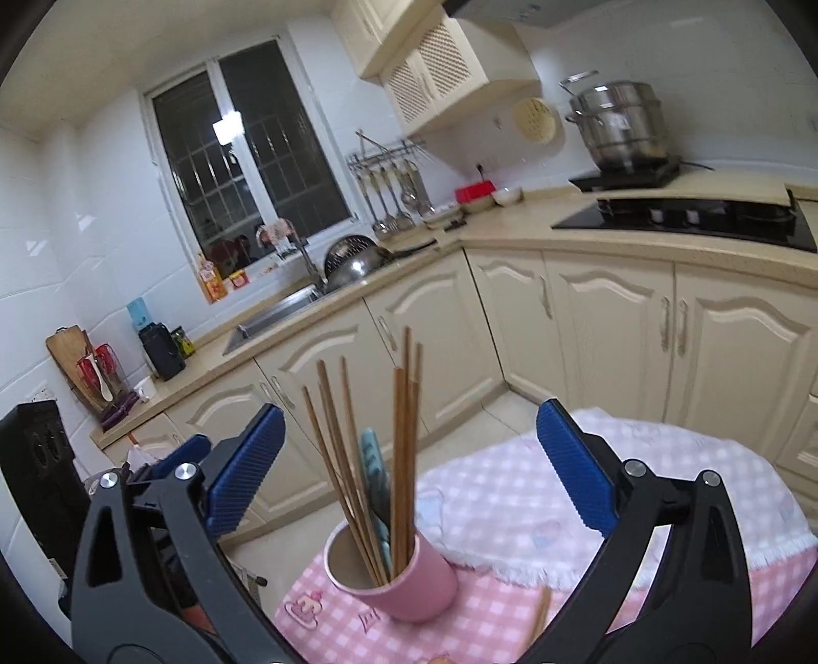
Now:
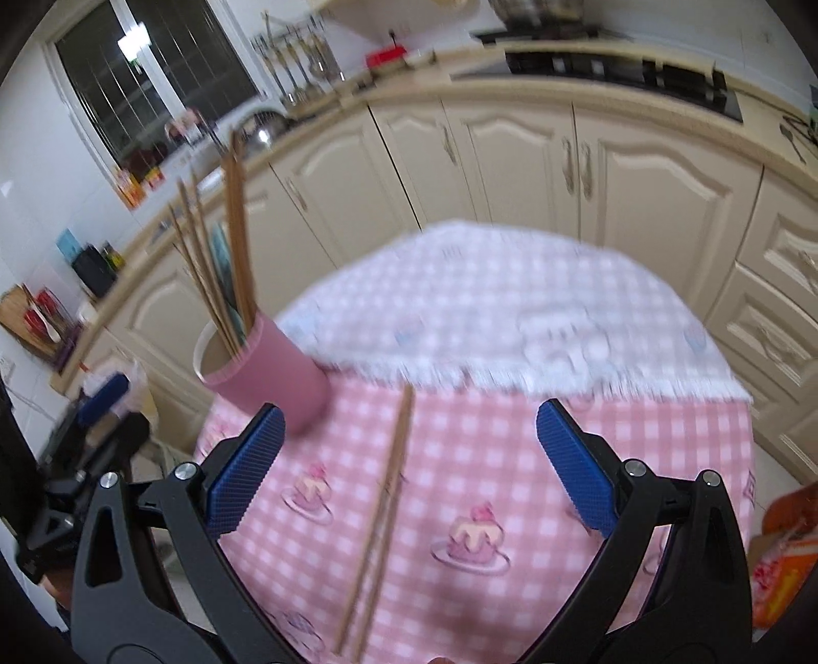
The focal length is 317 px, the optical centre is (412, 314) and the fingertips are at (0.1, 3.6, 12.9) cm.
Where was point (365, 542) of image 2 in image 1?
out of view
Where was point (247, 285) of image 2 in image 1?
[408, 512]
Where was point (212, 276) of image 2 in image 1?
[355, 478]
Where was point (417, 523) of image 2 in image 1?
out of view
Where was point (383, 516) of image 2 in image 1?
out of view
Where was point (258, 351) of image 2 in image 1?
[412, 576]
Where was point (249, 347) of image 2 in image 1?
[404, 572]
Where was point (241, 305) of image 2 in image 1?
[395, 526]
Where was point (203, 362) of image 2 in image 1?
[331, 561]
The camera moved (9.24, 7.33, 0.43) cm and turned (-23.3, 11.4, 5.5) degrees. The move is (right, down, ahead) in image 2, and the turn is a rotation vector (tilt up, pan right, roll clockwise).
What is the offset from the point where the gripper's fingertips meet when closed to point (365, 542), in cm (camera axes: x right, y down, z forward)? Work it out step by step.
Same point in image 1: out of view, so can't triangulate
Estimated depth ≈ 19.3 cm
Right of the camera ≈ -3.6 cm
Down from the camera ≈ 17.4 cm
Offset = (right, down, depth) − fingertips = (-3.6, 17.4, 19.3) − (0.1, 3.6, 12.9) = (-3.7, 13.8, 6.4) cm
Between the fingers? no
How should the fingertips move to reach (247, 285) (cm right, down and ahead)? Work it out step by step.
Same point in image 1: (408, 512)
Lens distortion: too large to triangulate
Estimated depth ≈ 22.1 cm
Right of the camera ≈ -12.7 cm
Down from the camera ≈ -2.2 cm
Offset = (right, down, depth) − fingertips = (-12.7, -2.2, 22.1) − (0.1, 3.6, 12.9) = (-12.8, -5.8, 9.2) cm
Between the fingers? no
